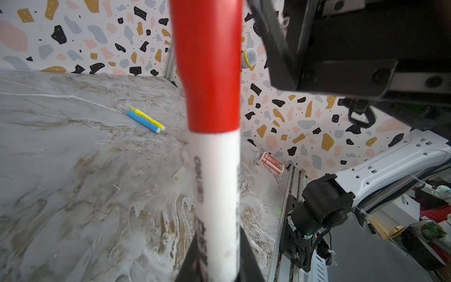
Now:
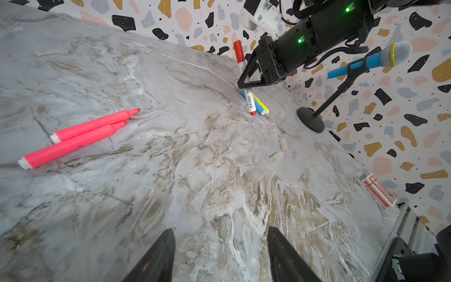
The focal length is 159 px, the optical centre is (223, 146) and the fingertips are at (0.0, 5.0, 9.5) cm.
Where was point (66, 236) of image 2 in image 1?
out of view
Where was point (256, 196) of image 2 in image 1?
[160, 230]
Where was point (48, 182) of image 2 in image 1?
out of view
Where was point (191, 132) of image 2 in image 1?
[49, 192]
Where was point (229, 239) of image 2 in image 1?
out of view
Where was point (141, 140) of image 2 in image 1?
out of view
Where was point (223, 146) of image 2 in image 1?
[108, 190]
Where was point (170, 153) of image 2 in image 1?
[8, 242]
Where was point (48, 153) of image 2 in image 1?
out of view
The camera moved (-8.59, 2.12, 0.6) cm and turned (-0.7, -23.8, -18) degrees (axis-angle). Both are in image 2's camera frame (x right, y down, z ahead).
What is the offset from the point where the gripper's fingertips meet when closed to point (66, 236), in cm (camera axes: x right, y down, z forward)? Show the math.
Match in image 1: out of view, so can't triangulate
Depth by eye ~ 16.1 cm
Right of the camera ~ -16.0 cm
Down from the camera ~ 8.6 cm
From the fingertips = (right, down, depth) - fingertips = (-16.0, 8.6, 16.1) - (0.0, 5.0, 9.5) = (-16.0, 3.6, 6.6) cm
Would closing now pinch that exact spot? no
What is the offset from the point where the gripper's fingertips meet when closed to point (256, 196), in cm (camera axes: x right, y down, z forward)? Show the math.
Match in image 1: (160, 230)
Lens distortion: small
Corrected for the turn = (160, 230) rotated by (0.7, 23.8, 18) degrees = (208, 208)
Shift in x = 208 - 256 = -48 px
Pixels from centre = 208 - 223 = -15 px
Depth = (focal length * move right - pixels from centre * move ahead) / shift = (159 * (-8.59) - (-15) * 0.6) / (-48) = (-1365.81 - (-9)) / (-48) = -1356.81 / (-48) = 28.3 cm
Right of the camera ~ 6.0 cm
Down from the camera ~ 8.3 cm
From the fingertips = (right, down, depth) - fingertips = (6.0, 8.3, 28.3) - (0.0, 5.0, 9.5) = (6.0, 3.3, 18.8) cm
Would closing now pinch that exact spot? no
